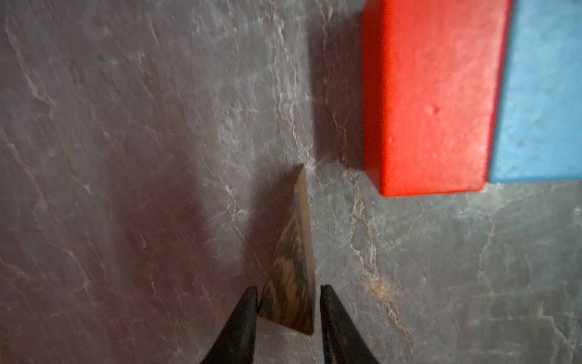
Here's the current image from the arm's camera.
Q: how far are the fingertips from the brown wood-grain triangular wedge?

Close to 15 mm.

